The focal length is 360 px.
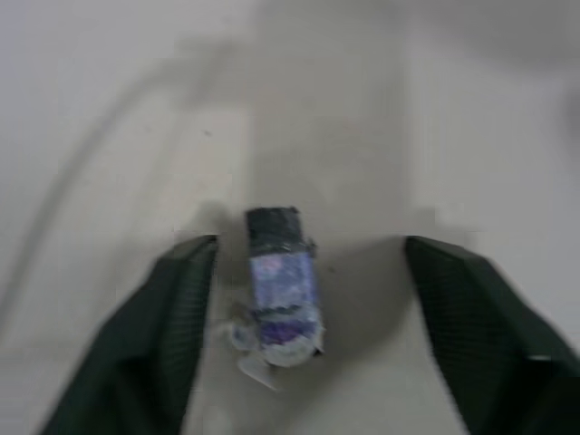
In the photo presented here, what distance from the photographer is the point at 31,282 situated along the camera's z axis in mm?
103

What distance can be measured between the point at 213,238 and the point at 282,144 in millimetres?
37

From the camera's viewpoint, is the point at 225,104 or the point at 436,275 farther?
the point at 225,104

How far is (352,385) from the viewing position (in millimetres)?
95

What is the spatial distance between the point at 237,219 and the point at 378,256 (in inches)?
1.70

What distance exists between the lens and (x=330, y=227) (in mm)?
108

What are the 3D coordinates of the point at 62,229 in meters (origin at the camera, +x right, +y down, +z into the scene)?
(-0.067, 0.003, 0.106)

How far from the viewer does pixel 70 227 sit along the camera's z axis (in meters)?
0.106

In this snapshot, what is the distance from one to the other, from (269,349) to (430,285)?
0.043 m

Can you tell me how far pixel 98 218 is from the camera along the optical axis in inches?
4.19

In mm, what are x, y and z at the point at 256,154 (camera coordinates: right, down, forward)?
(-10, -20, 111)

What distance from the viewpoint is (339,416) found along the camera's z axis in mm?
93

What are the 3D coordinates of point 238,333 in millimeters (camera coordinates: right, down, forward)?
(-14, 31, 97)

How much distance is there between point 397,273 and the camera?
104 millimetres

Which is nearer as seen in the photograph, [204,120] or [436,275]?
[436,275]

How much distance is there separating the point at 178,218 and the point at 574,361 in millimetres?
98

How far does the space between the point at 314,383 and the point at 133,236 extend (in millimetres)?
67

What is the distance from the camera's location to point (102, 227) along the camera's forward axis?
0.106 m

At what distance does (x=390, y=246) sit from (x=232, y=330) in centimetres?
5.1

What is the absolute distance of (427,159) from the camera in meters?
0.111
